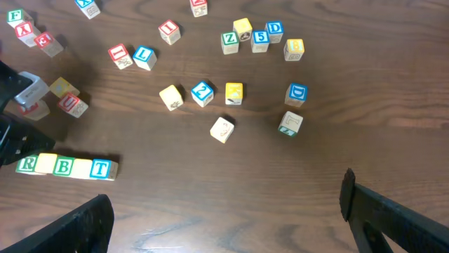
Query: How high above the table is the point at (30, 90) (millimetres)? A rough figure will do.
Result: approx. 120mm
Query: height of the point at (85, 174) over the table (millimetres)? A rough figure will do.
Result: approx. 30mm
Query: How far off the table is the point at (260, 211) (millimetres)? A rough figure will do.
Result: approx. 0mm
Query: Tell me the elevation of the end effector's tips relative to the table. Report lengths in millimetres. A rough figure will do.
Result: approx. 300mm
